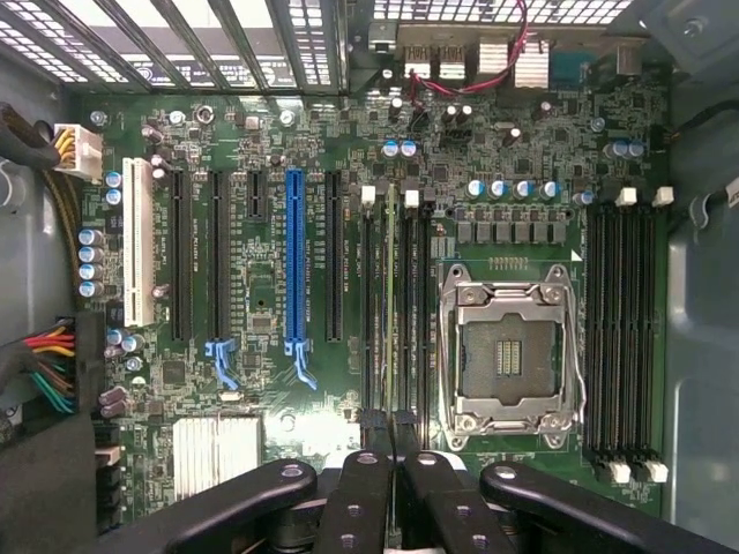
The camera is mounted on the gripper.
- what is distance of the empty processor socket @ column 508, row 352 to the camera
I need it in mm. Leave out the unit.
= 251
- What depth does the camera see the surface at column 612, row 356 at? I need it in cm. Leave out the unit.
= 25.2
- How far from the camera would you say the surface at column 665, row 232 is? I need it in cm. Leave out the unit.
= 25.5
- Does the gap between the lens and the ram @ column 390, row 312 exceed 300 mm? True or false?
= False
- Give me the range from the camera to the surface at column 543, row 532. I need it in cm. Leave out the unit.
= 9.3
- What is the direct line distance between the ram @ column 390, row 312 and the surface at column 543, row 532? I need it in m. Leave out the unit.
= 0.153
